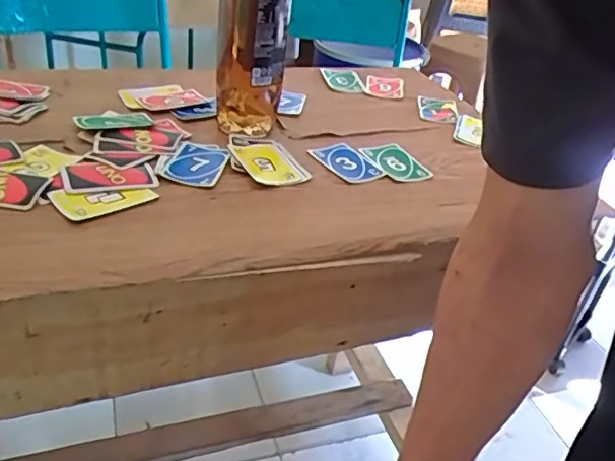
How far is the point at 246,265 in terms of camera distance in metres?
0.48

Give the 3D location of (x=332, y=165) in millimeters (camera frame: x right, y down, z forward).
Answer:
(28, -74, 653)

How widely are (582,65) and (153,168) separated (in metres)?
0.44

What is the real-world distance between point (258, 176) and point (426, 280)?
0.21 meters

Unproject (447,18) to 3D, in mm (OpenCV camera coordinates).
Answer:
(594, -901, 2447)

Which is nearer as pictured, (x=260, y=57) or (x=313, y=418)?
(x=260, y=57)

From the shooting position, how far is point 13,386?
1.559ft

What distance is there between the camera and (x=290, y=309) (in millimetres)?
548

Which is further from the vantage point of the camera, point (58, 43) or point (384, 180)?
point (58, 43)

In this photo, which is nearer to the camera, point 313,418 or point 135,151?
point 135,151

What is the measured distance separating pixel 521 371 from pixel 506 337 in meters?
0.03

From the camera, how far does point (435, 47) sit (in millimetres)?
2239

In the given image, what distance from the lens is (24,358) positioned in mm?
464

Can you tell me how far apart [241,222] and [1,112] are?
333 millimetres

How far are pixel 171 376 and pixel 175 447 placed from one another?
1.449ft

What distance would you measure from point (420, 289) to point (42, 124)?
45.2 centimetres

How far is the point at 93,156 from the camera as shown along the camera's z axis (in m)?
0.59

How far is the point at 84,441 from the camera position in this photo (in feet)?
3.00

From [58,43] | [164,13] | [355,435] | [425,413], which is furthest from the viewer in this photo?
[58,43]

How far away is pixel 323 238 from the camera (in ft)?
1.72

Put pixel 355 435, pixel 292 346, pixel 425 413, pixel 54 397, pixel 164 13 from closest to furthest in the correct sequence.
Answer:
pixel 425 413 < pixel 54 397 < pixel 292 346 < pixel 355 435 < pixel 164 13

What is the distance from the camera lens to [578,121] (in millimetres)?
276

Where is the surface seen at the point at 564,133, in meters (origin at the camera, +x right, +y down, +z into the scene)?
(0.126, -0.047, 0.281)
